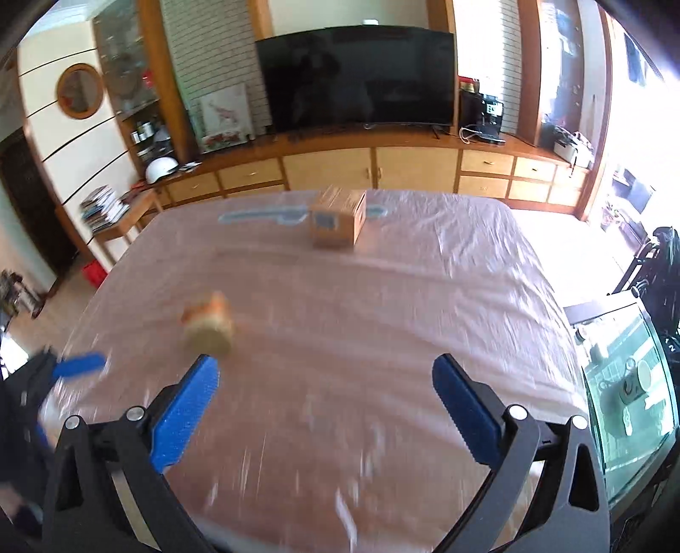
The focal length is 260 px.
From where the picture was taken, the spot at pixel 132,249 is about 40.2 cm away.
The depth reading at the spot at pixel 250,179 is 157.7 cm.
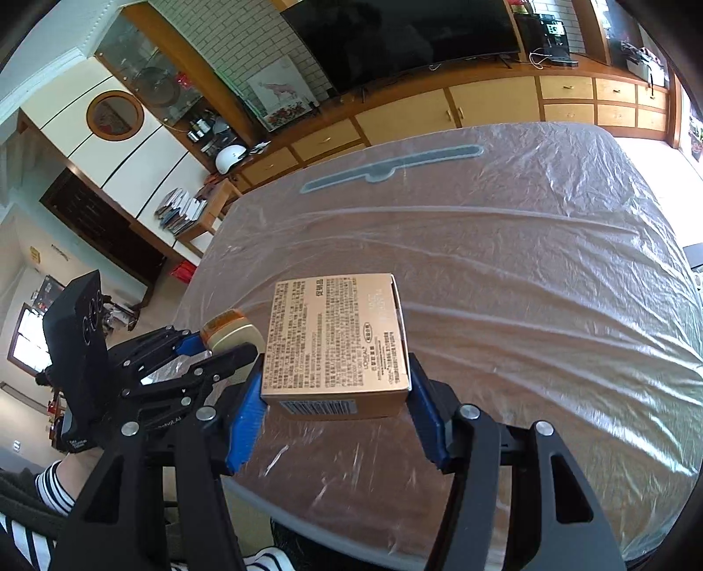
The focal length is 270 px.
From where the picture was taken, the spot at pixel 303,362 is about 9.9 cm away.
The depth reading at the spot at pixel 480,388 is 15.7 cm.
